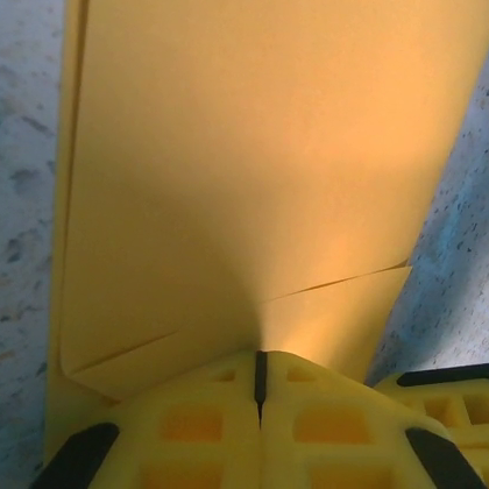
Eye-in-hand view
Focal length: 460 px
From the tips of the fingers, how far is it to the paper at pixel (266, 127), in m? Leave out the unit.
0.052
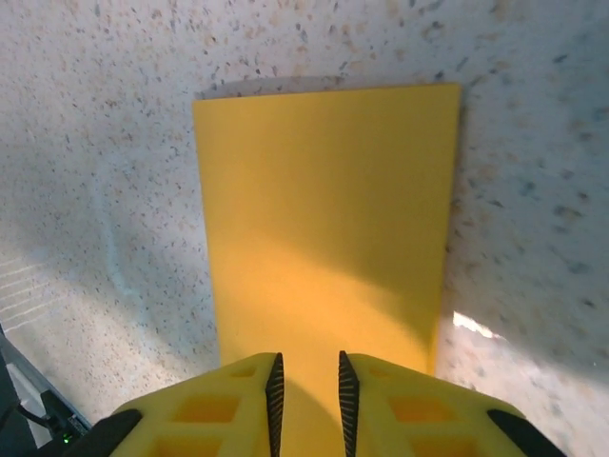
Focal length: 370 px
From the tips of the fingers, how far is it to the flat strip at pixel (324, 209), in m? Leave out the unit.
0.048
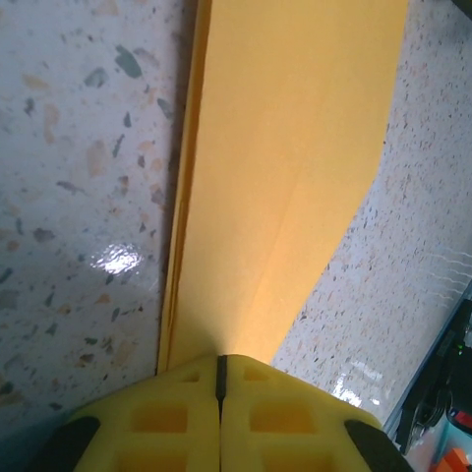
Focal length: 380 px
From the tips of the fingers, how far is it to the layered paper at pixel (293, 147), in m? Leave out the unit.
0.058
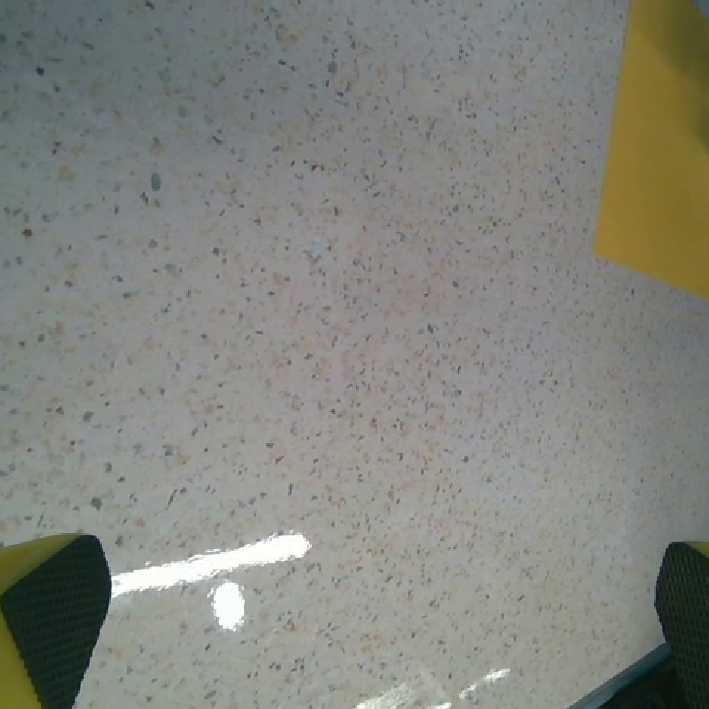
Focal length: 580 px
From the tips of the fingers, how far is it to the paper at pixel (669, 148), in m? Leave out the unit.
0.408
